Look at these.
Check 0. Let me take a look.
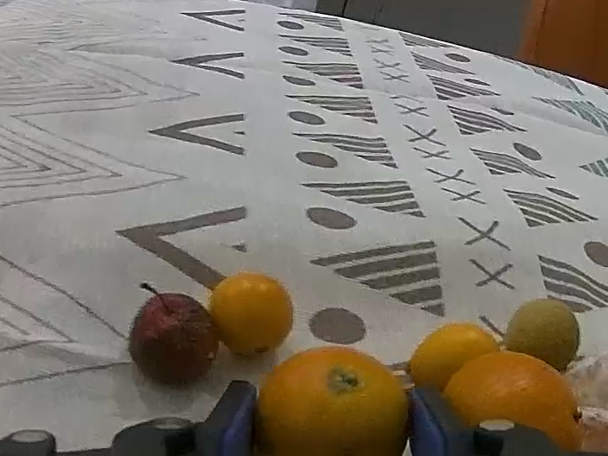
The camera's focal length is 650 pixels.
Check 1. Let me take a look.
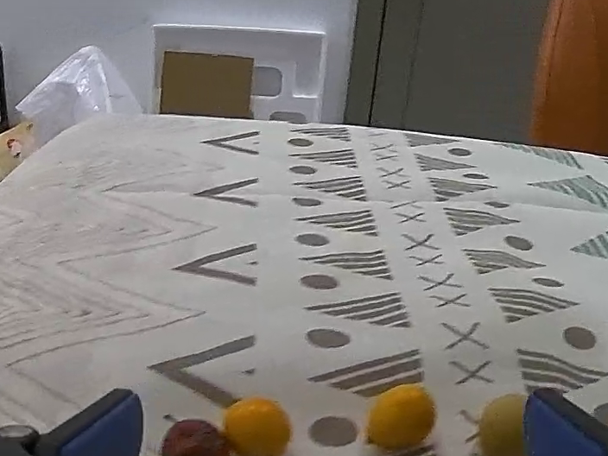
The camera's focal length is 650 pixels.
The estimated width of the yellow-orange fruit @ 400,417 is 27 millimetres.
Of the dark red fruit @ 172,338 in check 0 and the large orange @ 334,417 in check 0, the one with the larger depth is the dark red fruit.
